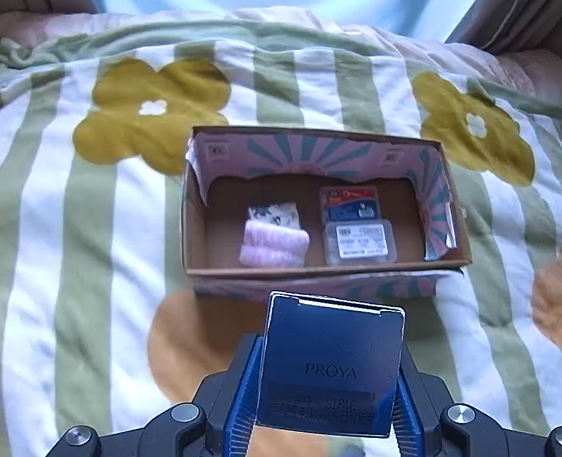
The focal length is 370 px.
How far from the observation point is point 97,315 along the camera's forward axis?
41.0 centimetres

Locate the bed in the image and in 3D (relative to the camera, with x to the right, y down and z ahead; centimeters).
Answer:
(24, 244), at (-36.7, 1.3, 43.1)

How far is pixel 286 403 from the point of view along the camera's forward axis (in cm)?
9.4

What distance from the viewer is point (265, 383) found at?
0.096 metres

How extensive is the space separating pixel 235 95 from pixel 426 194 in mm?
353

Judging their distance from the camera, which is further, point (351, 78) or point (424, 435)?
point (351, 78)

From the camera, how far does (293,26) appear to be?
686mm

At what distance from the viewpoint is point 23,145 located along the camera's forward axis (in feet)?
1.605

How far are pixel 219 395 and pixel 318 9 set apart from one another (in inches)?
40.75

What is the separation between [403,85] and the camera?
2.133ft

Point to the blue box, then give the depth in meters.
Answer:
(333,364), 0.094 meters

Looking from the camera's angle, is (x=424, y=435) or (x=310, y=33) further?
(x=310, y=33)

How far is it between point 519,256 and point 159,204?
0.567 metres

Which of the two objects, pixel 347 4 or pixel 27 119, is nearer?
pixel 27 119

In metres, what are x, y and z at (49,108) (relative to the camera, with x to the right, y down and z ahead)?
(-0.413, -0.218, 0.537)

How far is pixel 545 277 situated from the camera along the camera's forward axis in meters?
0.508

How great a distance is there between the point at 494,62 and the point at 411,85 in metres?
0.370

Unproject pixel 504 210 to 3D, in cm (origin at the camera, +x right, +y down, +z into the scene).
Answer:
(37.2, -3.7, 53.7)

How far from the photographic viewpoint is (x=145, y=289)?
43.7cm
